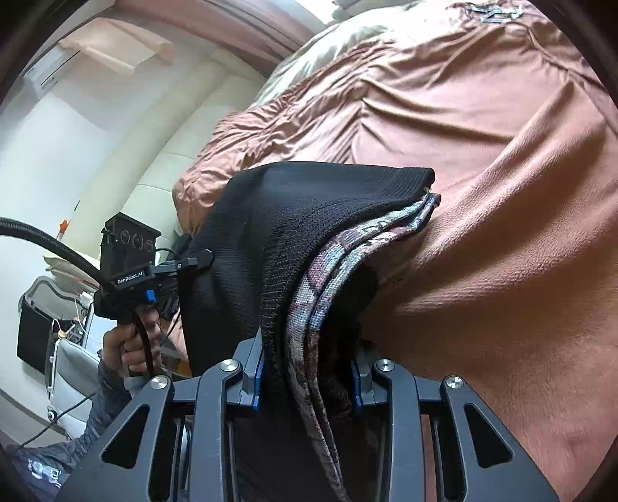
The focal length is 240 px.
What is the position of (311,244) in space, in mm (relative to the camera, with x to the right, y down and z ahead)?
(1, -6, 83)

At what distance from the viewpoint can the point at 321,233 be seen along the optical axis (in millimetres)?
83

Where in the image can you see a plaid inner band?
(347,266)

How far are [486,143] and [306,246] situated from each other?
0.696 feet

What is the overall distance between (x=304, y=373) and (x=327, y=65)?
0.86m

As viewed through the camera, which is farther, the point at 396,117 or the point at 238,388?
the point at 396,117

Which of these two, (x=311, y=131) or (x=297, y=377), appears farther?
(x=311, y=131)

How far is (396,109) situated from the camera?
281 millimetres

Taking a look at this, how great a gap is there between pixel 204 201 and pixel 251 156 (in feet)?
0.67

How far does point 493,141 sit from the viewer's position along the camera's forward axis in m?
0.16

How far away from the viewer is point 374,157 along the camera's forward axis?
28.0 centimetres

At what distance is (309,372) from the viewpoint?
7.6 centimetres

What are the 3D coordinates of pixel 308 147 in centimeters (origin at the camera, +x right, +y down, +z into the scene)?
(0.3, -22.3, 44.7)

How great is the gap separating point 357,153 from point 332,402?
12.15 inches

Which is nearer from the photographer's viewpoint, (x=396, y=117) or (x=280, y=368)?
(x=280, y=368)

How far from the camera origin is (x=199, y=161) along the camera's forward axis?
0.86 m

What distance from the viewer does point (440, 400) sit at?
2.39 inches

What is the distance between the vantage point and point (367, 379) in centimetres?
7.4
